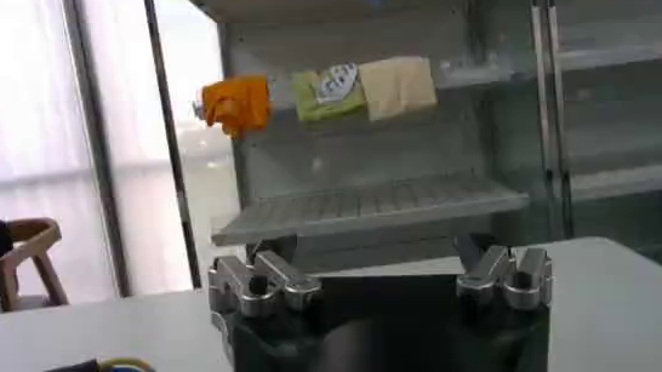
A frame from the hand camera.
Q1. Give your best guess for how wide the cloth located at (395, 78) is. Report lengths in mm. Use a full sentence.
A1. For the cloth located at (395, 78), the width is 183 mm.

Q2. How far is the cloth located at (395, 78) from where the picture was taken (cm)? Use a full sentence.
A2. Relative to the camera, the cloth located at (395, 78) sits at a depth of 110.1 cm.

